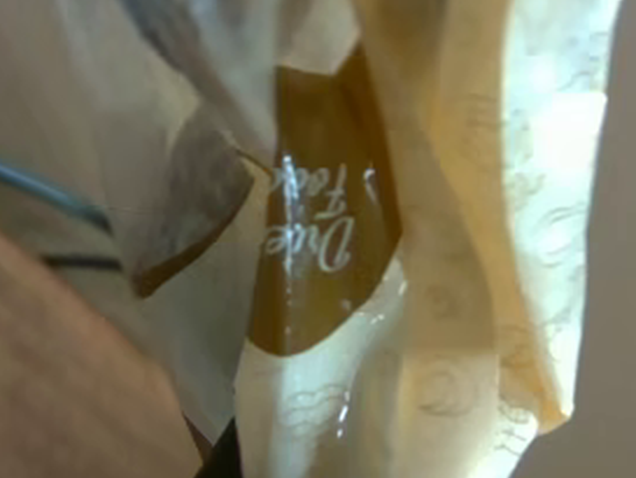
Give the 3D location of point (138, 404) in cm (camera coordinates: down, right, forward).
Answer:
(6.0, -6.5, 28.5)

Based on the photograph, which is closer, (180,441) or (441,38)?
(441,38)

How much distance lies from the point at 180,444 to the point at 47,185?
0.351 ft

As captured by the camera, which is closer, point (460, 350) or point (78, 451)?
point (460, 350)

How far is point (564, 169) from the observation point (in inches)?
3.26

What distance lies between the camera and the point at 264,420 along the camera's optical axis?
78 mm

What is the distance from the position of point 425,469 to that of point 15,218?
0.244 meters

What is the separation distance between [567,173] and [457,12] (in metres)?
0.022

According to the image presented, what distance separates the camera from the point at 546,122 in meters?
0.082

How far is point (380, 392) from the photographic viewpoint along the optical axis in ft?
0.249

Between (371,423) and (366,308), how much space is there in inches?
0.43

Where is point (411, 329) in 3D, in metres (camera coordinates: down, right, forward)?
(0.009, 0.010, 0.077)

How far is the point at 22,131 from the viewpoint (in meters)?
0.268

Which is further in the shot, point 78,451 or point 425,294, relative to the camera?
point 78,451

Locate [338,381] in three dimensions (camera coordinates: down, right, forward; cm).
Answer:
(1.4, 0.2, 7.6)

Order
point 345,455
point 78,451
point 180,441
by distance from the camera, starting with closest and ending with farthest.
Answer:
1. point 345,455
2. point 78,451
3. point 180,441

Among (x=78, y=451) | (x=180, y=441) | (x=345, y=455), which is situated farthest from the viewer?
(x=180, y=441)

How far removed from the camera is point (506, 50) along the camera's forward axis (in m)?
0.080

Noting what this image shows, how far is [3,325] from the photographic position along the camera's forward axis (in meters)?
0.262

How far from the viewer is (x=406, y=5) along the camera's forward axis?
0.085 metres

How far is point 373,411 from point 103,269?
9.70 inches

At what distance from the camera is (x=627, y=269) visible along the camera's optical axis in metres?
0.257
